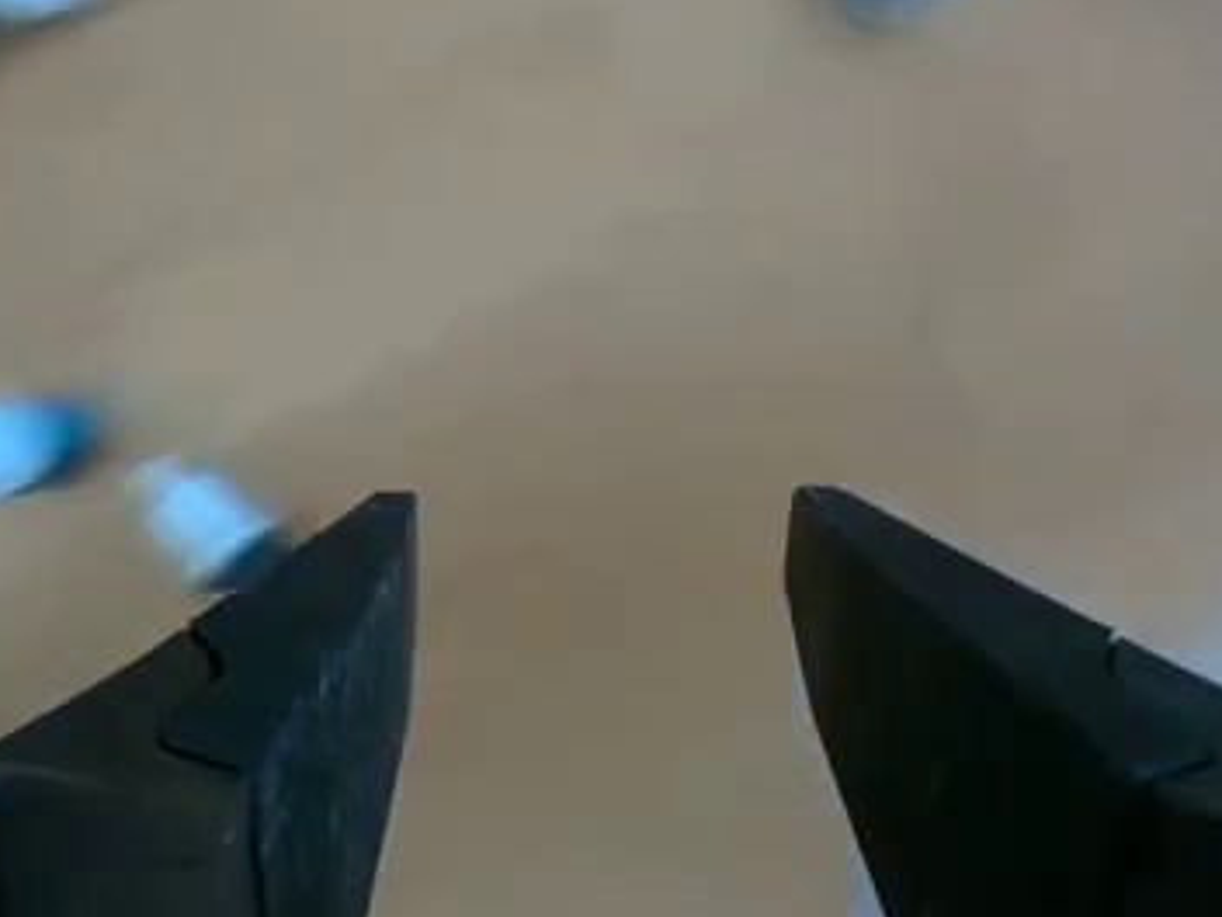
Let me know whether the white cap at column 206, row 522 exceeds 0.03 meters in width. no
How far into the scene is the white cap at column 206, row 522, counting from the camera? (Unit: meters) 0.225
